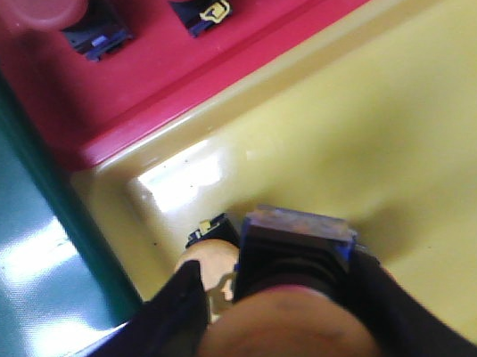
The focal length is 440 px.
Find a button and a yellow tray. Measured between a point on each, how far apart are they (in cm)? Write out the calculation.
Button: at (293, 347), depth ~ 7.7 cm
Yellow tray: at (418, 147), depth ~ 29.2 cm
Gap in the image plane ~ 10.4 cm
Depth gap = 29.2 - 7.7 = 21.5 cm
Total distance = sqrt(gap in the image plane**2 + depth gap**2) = sqrt(10.4**2 + 21.5**2) = 23.9 cm
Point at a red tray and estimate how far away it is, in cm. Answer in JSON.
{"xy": [152, 85], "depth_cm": 28.4}
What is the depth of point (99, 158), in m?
0.256
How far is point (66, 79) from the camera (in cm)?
28.1
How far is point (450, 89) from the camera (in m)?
0.290
